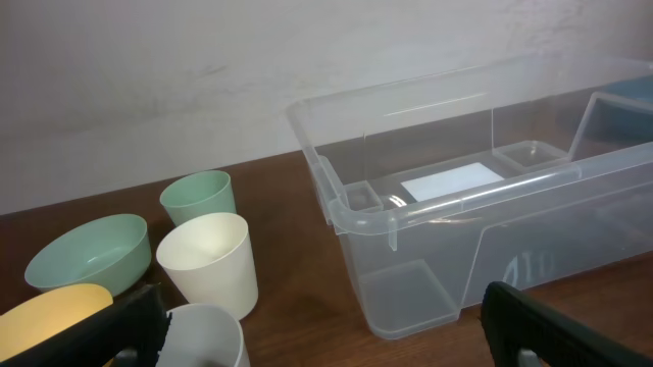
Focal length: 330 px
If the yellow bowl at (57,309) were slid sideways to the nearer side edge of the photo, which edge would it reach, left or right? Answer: left
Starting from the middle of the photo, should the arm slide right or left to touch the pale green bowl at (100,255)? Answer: left
